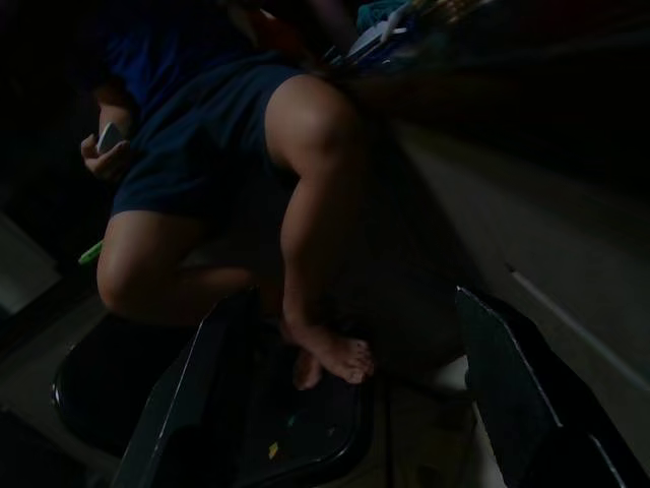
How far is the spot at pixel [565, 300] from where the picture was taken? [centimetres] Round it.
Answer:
31
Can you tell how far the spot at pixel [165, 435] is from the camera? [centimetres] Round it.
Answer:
6
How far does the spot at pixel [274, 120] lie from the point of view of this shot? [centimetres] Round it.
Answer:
65
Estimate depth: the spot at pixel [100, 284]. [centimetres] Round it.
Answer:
66
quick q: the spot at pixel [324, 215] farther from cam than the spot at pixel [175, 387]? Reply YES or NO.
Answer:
YES
